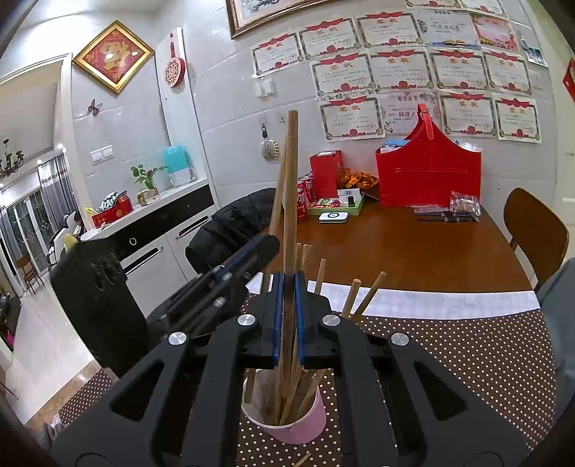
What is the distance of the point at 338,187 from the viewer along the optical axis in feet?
2.999

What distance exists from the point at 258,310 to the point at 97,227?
4.172 feet

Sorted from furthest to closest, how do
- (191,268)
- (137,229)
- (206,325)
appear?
(191,268)
(137,229)
(206,325)

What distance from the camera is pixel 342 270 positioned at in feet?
1.641

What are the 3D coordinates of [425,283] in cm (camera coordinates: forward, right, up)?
(38.2, 28.3, -12.9)

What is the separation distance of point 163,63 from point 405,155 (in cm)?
168.1

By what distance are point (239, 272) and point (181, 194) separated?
126.8 cm

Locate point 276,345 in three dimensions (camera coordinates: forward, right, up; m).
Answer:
(0.068, -0.004, -0.043)

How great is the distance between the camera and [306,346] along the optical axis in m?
0.068

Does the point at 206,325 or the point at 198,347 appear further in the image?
the point at 206,325

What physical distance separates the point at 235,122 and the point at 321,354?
1.285m

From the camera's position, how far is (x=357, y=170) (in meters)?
0.966

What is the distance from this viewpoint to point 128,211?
3.279 feet

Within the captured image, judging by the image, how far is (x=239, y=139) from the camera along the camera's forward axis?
1.189 m

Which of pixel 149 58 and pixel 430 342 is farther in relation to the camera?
pixel 149 58

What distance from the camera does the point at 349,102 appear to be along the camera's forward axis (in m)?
0.844

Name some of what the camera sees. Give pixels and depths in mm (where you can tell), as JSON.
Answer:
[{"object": "brown dotted cloth", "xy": [449, 344], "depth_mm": 239}, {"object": "long wooden chopstick", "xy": [290, 201]}, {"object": "wooden table", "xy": [413, 244], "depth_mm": 518}, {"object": "pink cup", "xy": [287, 420]}, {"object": "chair", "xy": [535, 234]}, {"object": "red basket", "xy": [427, 172], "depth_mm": 644}]

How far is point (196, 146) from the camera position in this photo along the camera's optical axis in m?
1.344
